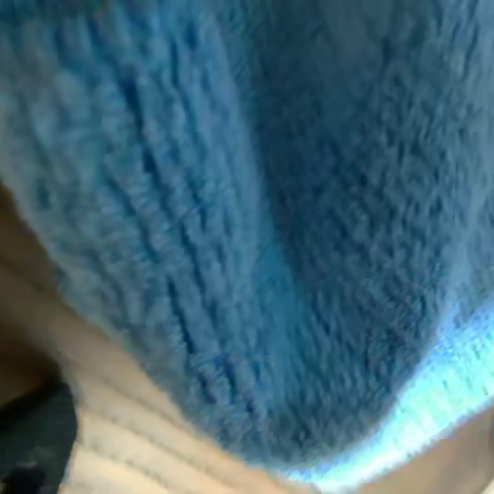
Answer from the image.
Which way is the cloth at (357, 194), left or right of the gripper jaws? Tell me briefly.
Measured against the claw, the cloth at (357, 194) lies right.

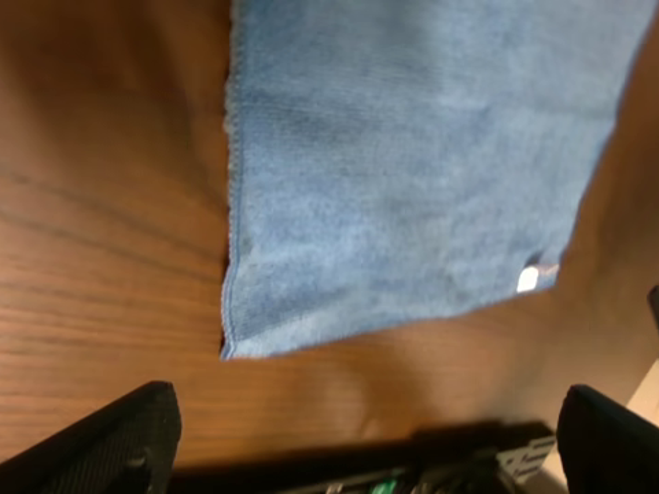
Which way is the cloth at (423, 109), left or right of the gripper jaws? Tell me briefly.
Measured against the claw, the cloth at (423, 109) lies right.

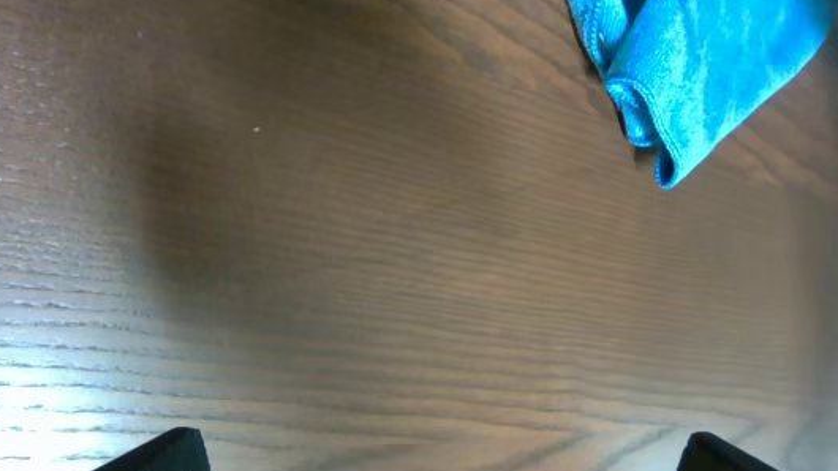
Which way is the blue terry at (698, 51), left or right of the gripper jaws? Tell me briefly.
Measured against the claw, the blue terry at (698, 51) lies right.

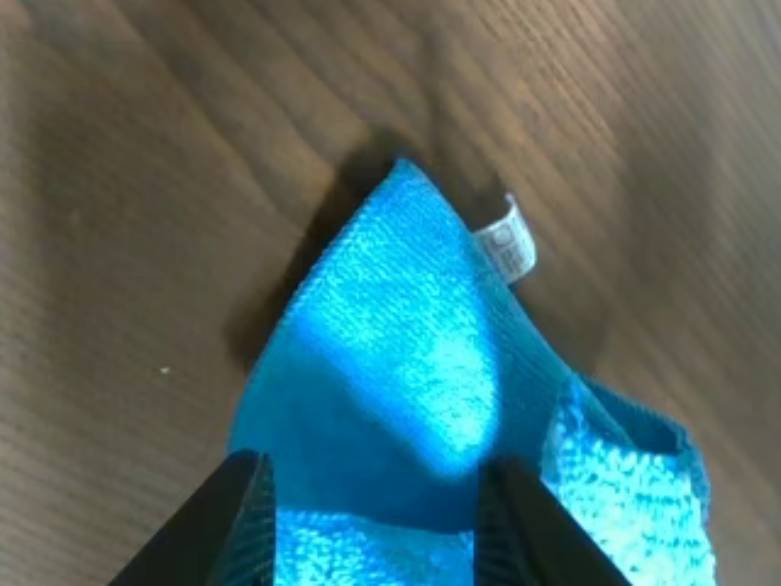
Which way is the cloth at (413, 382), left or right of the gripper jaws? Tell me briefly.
Measured against the claw, the cloth at (413, 382) lies right.

